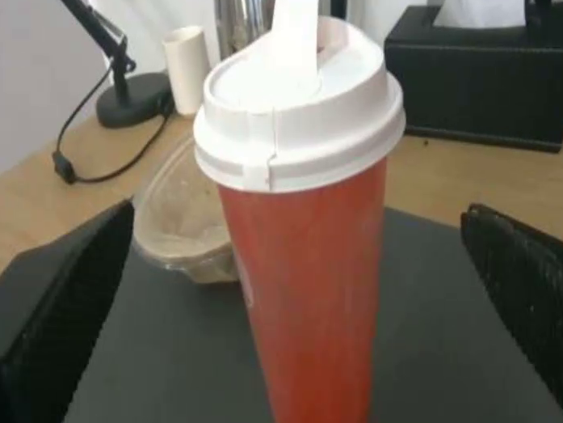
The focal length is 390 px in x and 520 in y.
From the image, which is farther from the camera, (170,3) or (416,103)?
(170,3)

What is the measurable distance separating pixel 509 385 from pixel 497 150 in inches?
10.60

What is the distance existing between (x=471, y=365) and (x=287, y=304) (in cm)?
18.6

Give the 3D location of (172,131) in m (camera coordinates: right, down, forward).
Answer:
(-0.180, -0.099, 0.640)

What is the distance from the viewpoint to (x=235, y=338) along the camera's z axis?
0.33 metres

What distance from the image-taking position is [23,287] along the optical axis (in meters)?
0.08

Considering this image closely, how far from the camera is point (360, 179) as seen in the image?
148 mm

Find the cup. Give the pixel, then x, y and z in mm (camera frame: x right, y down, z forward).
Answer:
(312, 312), at (13, 33, 172)

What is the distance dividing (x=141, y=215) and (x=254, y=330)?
7.47 inches

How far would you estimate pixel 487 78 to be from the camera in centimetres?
46.0

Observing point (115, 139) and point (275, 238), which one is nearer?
point (275, 238)

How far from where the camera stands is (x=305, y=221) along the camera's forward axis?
14.6 cm

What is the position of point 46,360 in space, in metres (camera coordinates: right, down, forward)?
(-0.046, 0.022, 0.075)

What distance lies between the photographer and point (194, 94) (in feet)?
2.12

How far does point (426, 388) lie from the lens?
0.917 feet

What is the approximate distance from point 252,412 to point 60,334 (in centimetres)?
22.3

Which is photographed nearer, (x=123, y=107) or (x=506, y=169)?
(x=506, y=169)

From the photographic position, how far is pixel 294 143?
139 millimetres
